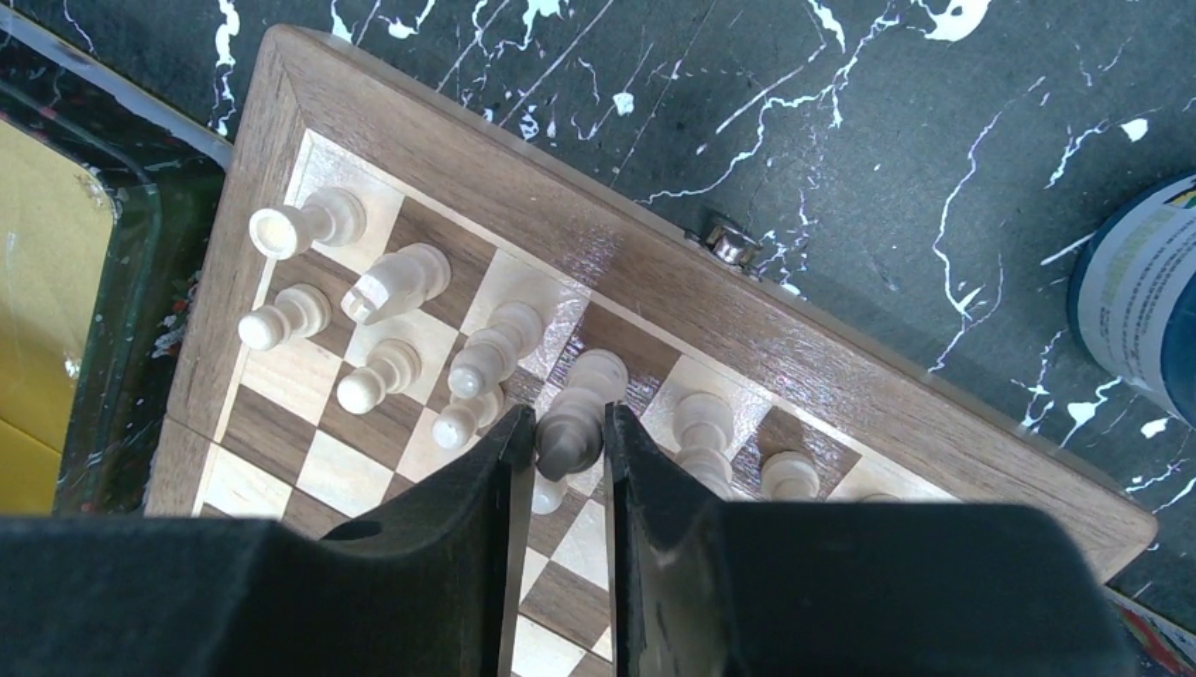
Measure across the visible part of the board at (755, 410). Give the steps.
True span ≈ 28.9 cm
Opposite edges: (205, 267), (1143, 511)
Span in the image = √((1143 − 205)² + (511 − 267)²) = 969 px
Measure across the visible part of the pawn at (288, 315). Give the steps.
True span ≈ 2.9 cm
Opposite edges: (240, 337), (328, 299)
Span in the image = √((328 − 240)² + (337 − 299)²) = 96 px
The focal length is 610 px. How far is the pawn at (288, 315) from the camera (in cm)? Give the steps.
Depth = focal length × true span ÷ span in the image = 610 × 2.9 ÷ 96 = 18.4 cm
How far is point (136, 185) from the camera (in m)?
0.164
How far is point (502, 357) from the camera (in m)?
0.156
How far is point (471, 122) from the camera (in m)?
0.173
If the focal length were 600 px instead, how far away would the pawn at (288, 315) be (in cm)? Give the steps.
Depth = focal length × true span ÷ span in the image = 600 × 2.9 ÷ 96 = 18.1 cm
